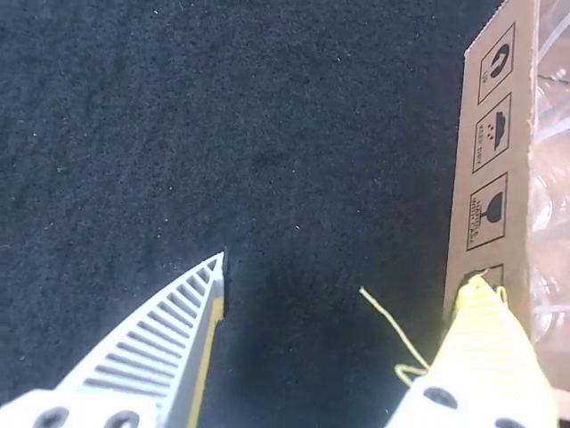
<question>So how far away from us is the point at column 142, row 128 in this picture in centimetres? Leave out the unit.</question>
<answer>16.4</answer>
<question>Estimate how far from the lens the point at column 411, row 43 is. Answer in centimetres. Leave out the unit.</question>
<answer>18.8</answer>
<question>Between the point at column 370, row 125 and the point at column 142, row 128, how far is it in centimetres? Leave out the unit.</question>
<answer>9.6</answer>
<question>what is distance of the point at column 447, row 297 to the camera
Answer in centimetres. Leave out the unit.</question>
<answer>15.2</answer>
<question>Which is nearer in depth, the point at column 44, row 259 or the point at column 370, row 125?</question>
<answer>point at column 44, row 259</answer>
